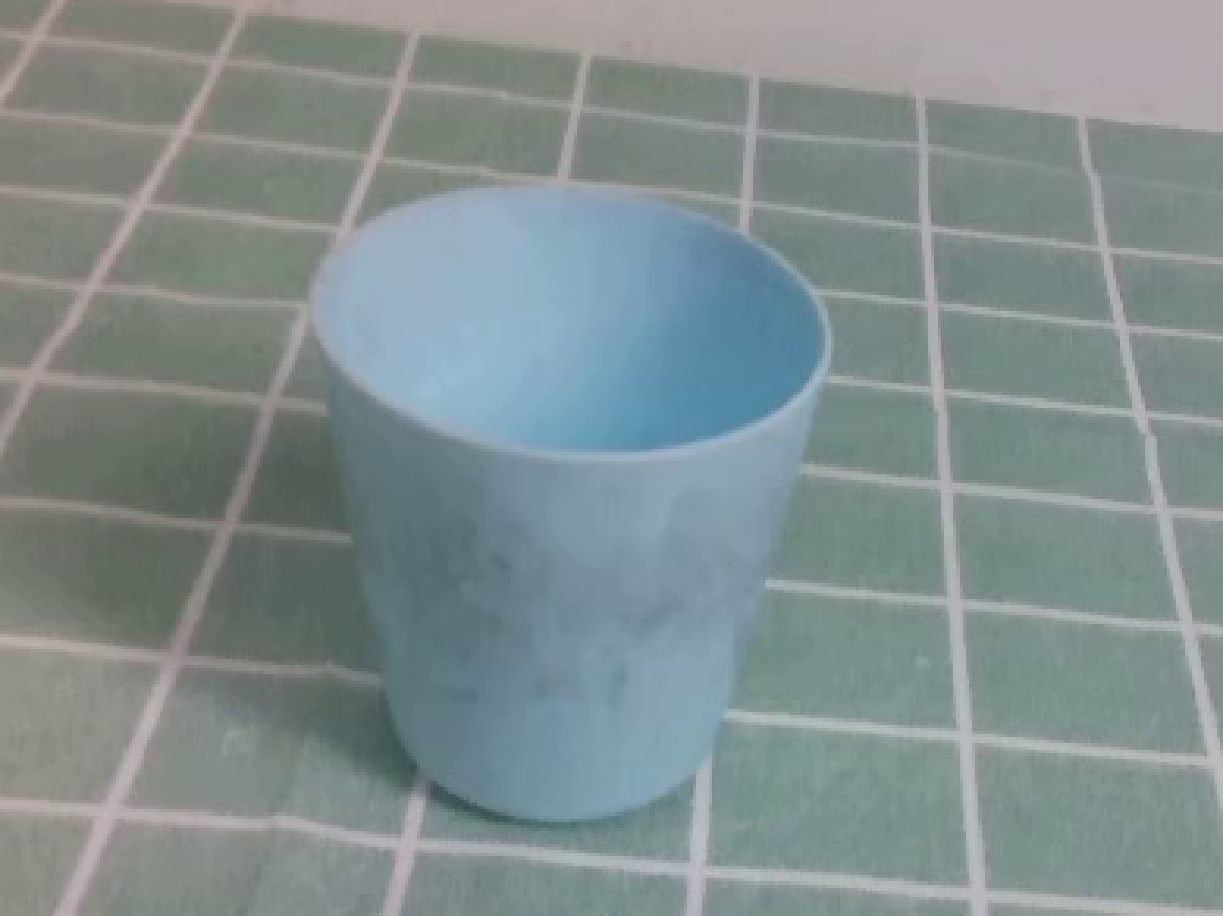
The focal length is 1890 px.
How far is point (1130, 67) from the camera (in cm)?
59.6
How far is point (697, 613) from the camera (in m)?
0.302
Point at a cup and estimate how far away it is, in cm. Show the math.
Position in the image: (572, 371)
Opposite edges: (545, 189), (657, 796)
Apparent span = √((657 − 545)² + (796 − 189)²) = 617 px
Real span ≈ 10.7 cm
Distance = focal length × real span / apparent span = 1890 × 10.7 / 617 = 32.8 cm
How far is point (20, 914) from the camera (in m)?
0.306
